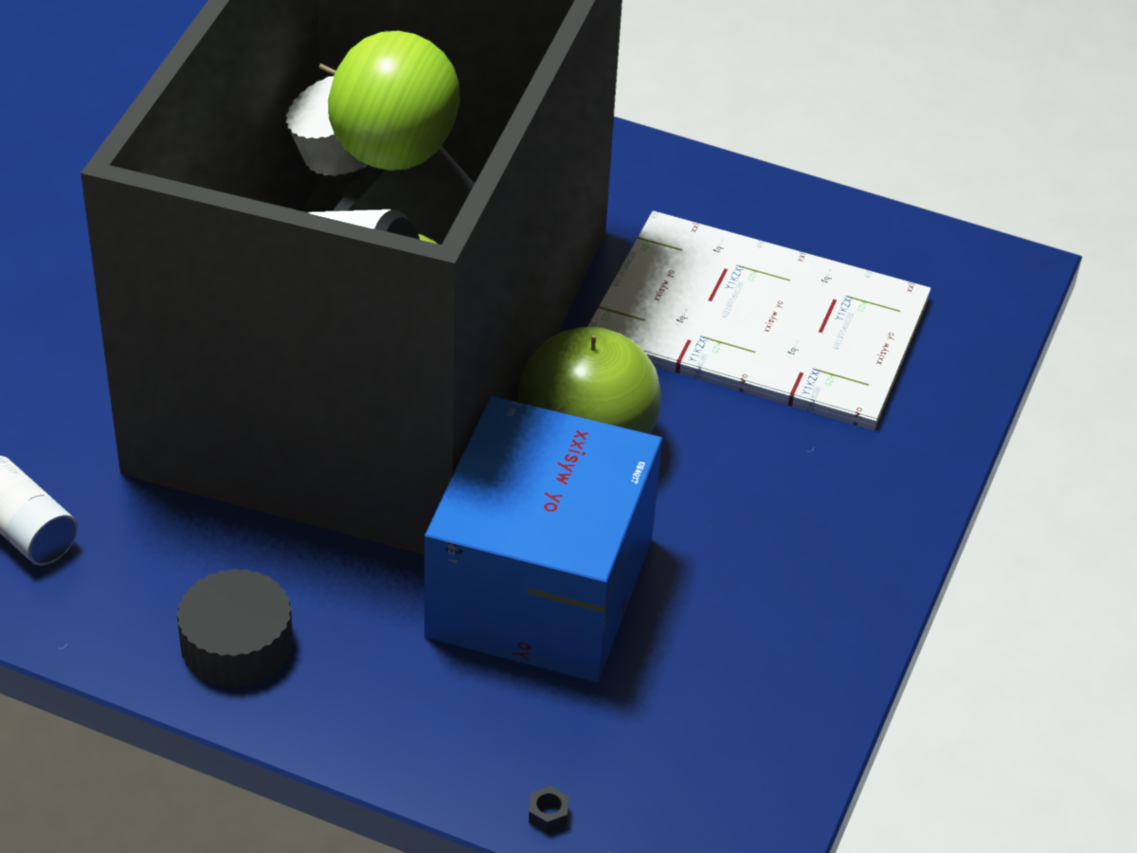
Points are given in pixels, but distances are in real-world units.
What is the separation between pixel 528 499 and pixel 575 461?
38mm

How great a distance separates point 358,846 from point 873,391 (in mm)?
1010

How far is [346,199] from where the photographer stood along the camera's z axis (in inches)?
55.56

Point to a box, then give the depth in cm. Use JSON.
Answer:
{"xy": [541, 537], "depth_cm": 121.3}

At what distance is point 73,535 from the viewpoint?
129.6 centimetres

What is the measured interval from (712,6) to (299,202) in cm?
182.8

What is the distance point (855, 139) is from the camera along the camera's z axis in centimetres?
304.5

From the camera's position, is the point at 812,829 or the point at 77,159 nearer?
the point at 812,829

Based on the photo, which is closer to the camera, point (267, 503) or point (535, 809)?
point (535, 809)

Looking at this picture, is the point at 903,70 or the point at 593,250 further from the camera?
the point at 903,70

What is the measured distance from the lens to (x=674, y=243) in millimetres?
1495

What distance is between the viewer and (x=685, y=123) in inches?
120.21

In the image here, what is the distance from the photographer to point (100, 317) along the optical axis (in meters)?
1.259

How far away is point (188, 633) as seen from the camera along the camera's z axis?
4.037ft

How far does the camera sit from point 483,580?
1222 millimetres

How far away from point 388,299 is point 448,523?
0.122 metres

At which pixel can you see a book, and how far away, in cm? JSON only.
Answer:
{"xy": [764, 318], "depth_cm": 144.8}

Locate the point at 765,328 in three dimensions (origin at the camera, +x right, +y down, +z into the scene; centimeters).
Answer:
(12.0, -6.0, 144.2)

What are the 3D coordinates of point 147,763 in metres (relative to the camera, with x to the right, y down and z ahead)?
(-0.411, 0.329, 2.300)
